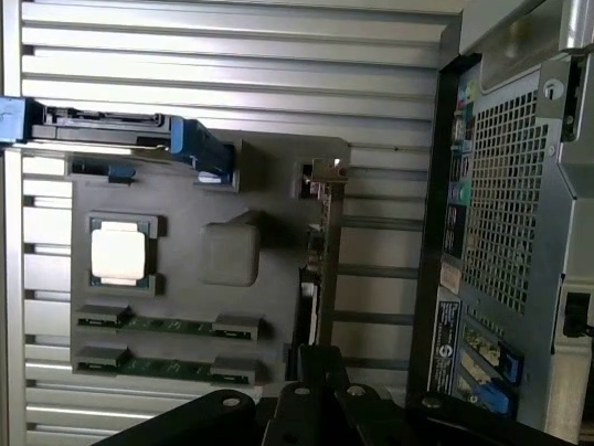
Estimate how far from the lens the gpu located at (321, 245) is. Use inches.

It's about 10.9 inches away.

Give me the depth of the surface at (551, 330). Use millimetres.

The surface at (551, 330) sits about 189 millimetres away.

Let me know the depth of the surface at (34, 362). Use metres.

Somewhere near 0.365 metres.

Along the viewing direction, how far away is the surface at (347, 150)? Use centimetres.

The depth is 34.5 centimetres.

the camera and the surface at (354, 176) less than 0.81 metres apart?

Yes.

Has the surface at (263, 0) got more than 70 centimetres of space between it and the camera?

No.

